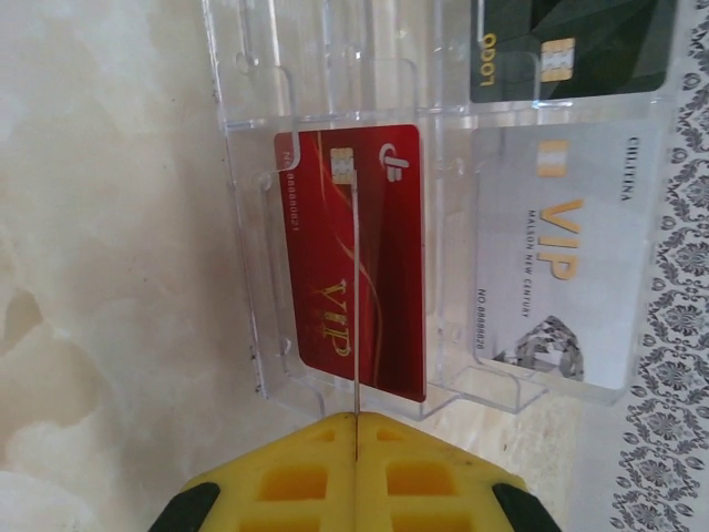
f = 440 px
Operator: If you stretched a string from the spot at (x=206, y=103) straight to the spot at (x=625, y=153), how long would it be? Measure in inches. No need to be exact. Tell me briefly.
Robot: It comes to 5 in.
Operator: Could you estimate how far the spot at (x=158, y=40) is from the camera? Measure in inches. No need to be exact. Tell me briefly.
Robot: Its depth is about 5 in.
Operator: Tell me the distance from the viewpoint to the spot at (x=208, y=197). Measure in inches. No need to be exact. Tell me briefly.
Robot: The spot at (x=208, y=197) sits about 5 in away.
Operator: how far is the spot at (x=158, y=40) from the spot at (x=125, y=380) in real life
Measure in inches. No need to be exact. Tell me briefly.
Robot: It's about 4 in.
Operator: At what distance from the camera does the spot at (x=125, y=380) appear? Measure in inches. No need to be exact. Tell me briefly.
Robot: I'd say 5 in.
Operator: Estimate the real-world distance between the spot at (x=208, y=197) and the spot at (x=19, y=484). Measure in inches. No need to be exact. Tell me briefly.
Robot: Estimated: 4 in.
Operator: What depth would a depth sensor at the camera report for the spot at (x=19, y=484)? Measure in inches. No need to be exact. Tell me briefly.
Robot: 4 in, roughly.
